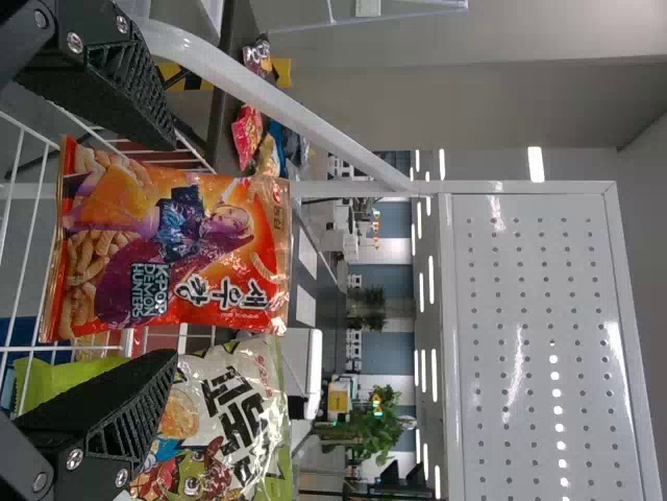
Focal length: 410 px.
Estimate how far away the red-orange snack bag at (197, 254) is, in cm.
36.2
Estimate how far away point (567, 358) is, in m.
0.405
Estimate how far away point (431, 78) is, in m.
1.913
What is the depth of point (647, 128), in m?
2.150
